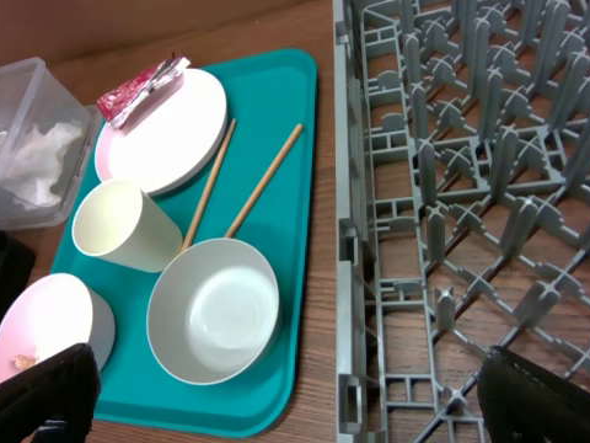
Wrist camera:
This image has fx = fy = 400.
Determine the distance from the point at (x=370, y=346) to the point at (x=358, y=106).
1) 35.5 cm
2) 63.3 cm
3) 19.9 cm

3) 19.9 cm

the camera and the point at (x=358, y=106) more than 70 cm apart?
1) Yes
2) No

2) No

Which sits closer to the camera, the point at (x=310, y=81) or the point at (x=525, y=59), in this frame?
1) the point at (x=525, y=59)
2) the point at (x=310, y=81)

1) the point at (x=525, y=59)

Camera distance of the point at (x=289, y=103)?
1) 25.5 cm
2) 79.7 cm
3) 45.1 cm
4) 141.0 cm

3) 45.1 cm

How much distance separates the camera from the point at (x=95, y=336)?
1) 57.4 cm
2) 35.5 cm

2) 35.5 cm

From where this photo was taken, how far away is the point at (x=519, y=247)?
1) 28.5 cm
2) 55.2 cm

1) 28.5 cm

